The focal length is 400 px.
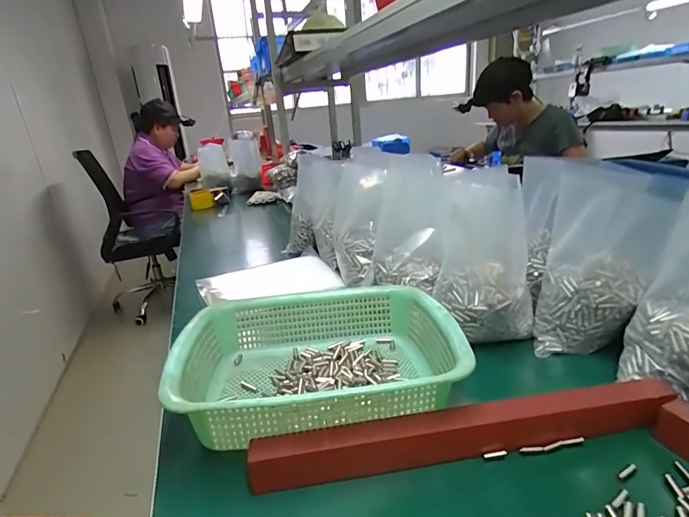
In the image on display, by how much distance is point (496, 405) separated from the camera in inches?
14.68

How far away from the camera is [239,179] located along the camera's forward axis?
171.8 centimetres

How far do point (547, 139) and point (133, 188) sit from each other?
1.97 metres

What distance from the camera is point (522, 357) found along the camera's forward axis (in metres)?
0.51

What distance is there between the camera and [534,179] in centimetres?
58.3

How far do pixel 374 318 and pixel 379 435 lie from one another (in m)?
0.22

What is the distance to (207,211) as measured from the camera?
1456 mm

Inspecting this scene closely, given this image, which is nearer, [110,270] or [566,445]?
[566,445]

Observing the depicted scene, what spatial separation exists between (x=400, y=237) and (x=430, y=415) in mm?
306

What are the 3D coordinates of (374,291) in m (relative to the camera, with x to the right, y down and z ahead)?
(0.041, 0.045, 0.549)

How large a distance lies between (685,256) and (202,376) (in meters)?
0.52

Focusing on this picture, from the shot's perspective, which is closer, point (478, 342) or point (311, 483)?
point (311, 483)

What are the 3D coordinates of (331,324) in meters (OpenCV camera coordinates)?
(-0.018, 0.090, 0.546)

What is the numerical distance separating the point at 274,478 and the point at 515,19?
3.263 feet

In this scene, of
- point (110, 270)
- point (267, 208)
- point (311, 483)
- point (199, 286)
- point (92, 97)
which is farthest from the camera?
point (110, 270)

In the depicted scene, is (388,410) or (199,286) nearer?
(388,410)

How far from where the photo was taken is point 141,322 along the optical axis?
2289 mm

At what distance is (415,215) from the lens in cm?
61.4

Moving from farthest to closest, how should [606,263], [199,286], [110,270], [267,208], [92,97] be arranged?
[110,270], [92,97], [267,208], [199,286], [606,263]

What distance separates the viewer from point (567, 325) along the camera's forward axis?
0.49m

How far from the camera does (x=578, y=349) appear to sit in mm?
502

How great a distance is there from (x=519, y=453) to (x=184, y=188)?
224.3 cm

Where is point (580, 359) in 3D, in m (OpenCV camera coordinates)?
(0.297, 0.127, 0.499)
